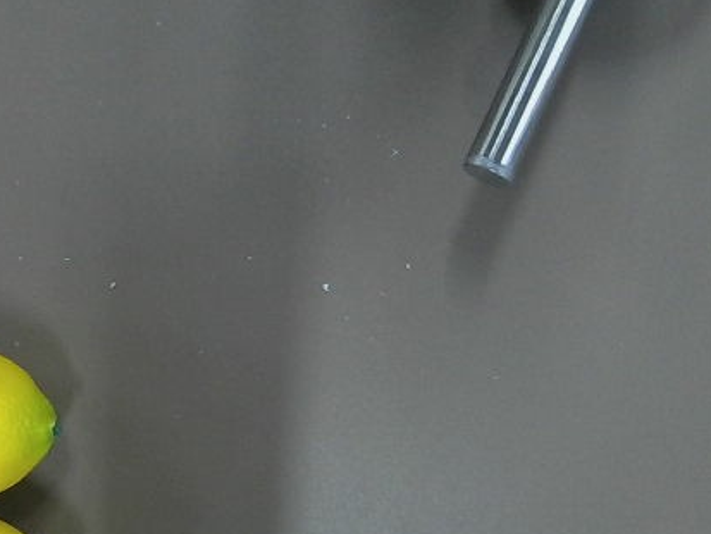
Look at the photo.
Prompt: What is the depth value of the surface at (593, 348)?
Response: 0.351 metres.

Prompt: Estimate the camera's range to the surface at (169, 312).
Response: 0.356 metres.

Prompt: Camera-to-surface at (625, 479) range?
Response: 0.350 metres.

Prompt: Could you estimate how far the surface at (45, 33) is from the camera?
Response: 0.357 metres.

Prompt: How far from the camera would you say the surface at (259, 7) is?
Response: 0.354 metres.

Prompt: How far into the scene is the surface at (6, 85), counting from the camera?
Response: 0.357 metres.

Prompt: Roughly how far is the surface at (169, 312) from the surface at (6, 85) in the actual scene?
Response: 0.130 metres.

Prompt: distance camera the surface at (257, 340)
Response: 0.355 metres.

